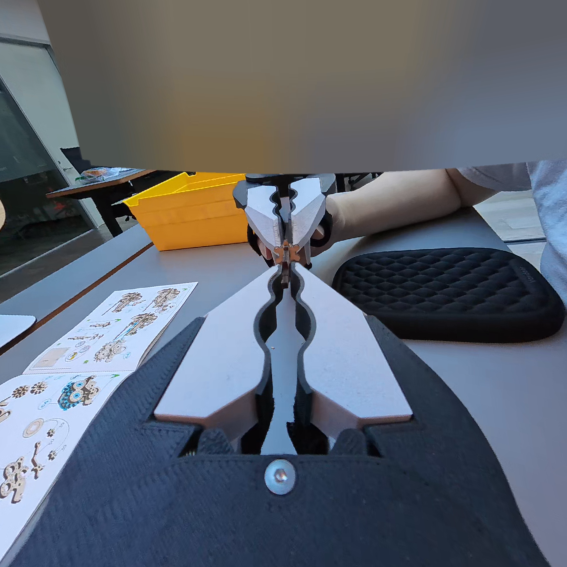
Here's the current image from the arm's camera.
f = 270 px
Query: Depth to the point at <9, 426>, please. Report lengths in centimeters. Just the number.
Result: 22.6
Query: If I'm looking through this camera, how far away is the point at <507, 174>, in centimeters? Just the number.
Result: 29.4
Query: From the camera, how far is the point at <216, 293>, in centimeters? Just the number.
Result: 34.8
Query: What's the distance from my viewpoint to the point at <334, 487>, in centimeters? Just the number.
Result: 4.8
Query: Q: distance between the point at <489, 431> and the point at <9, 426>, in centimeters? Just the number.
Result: 35.7
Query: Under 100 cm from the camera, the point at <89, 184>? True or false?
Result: False.
